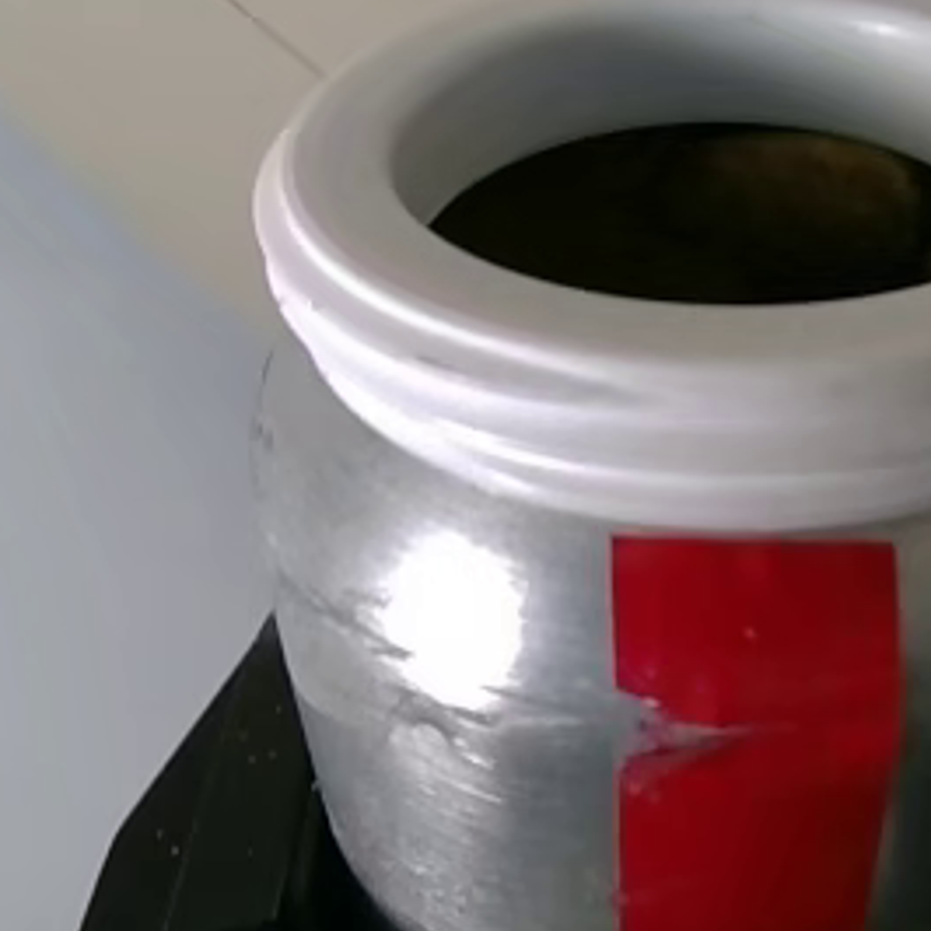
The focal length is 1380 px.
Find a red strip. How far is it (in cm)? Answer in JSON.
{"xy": [761, 649], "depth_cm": 6.2}
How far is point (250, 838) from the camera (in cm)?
8.3
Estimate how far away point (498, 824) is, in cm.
7.1
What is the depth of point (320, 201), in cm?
7.0
